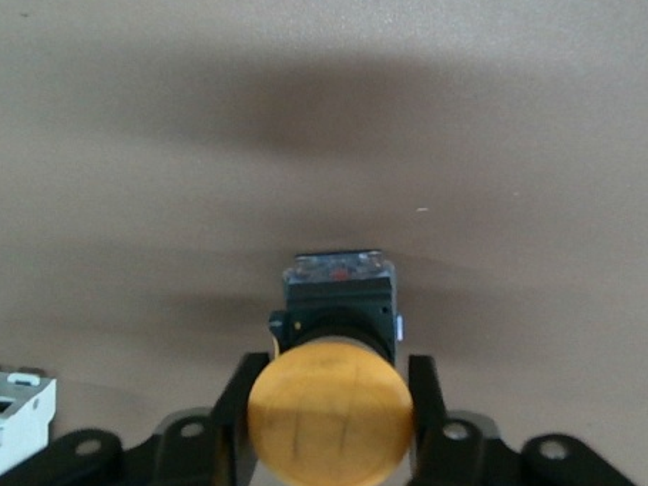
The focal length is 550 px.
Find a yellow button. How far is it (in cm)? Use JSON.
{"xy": [328, 406], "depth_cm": 12.2}
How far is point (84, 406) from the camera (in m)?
0.21
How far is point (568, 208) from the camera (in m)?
0.20
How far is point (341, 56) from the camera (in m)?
0.18
